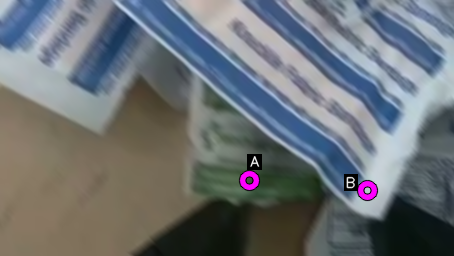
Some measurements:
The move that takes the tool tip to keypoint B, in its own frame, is 1 cm right, 2 cm up and 2 cm back.
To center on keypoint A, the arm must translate left.
